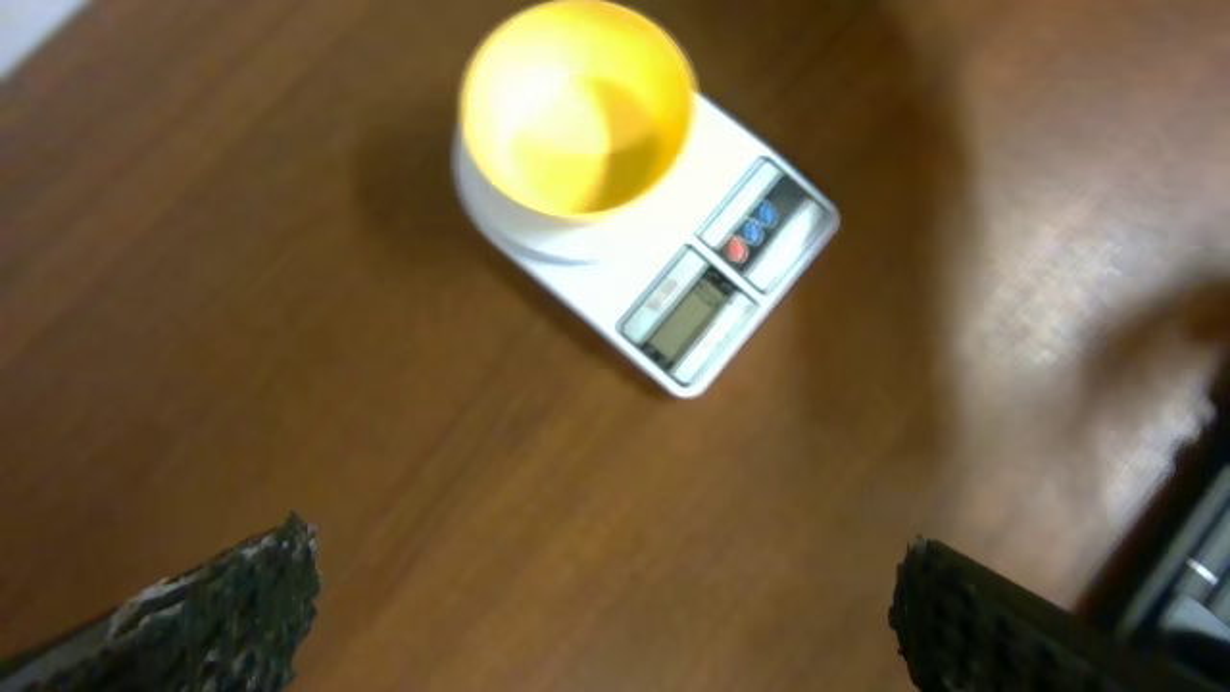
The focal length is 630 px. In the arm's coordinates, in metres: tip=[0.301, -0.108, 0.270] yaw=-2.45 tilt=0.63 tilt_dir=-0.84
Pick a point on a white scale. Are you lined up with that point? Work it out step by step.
White scale: at (673, 271)
Going straight down, the gripper lands at: (625, 485)
Error right in the picture ≈ 0.028 m
Error up in the picture ≈ 0.125 m
Picture right, in the arm's axes = (cos(yaw), sin(yaw)) = (cos(-2.45), sin(-2.45)) = (-0.770, -0.638)
Picture up, in the arm's axes = (-sin(yaw), cos(yaw)) = (0.638, -0.770)
Move = error right × picture right + error up × picture up = 0.028 × (-0.770, -0.638) + 0.125 × (0.638, -0.770) = (0.058, -0.114) m
New position = tip + move = (0.301, -0.108) + (0.058, -0.114) = (0.359, -0.222) m
Length of the move = √(0.058² + (-0.114)²) = 0.128 m
Lined up (within 0.02 m)? 0.128 ≥ 0.02, so no
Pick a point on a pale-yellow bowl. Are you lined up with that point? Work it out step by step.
Pale-yellow bowl: at (579, 85)
Going straight down, the gripper lands at: (625, 485)
Error right in the picture ≈ -0.028 m
Error up in the picture ≈ 0.230 m
Picture right, in the arm's axes = (cos(yaw), sin(yaw)) = (cos(-2.45), sin(-2.45)) = (-0.770, -0.638)
Picture up, in the arm's axes = (-sin(yaw), cos(yaw)) = (0.638, -0.770)
Move = error right × picture right + error up × picture up = -0.028 × (-0.770, -0.638) + 0.230 × (0.638, -0.770) = (0.168, -0.159) m
New position = tip + move = (0.301, -0.108) + (0.168, -0.159) = (0.469, -0.267) m
Length of the move = √(0.168² + (-0.159)²) = 0.231 m
Lined up (within 0.02 m)? 0.231 ≥ 0.02, so no
